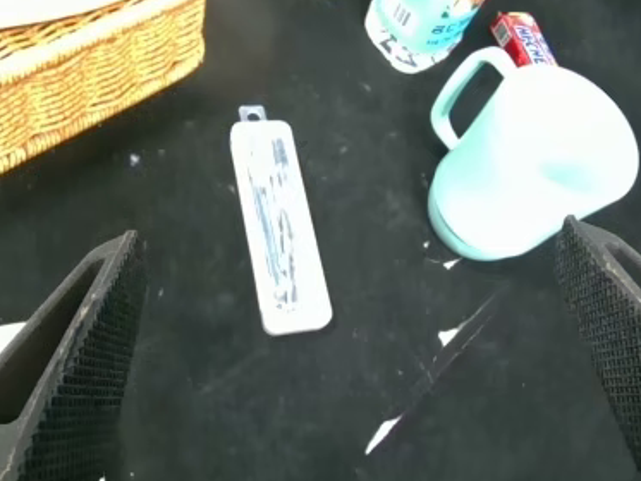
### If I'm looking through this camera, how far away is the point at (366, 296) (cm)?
The camera is 31.4 cm from the point at (366, 296).

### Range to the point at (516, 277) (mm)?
Depth: 348 mm.

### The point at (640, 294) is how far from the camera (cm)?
9.6 cm, roughly.

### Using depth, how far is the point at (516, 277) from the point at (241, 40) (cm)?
23.1 cm or so.

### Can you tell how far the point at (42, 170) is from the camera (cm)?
Estimated at 29.1 cm.

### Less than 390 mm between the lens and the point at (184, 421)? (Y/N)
Y.

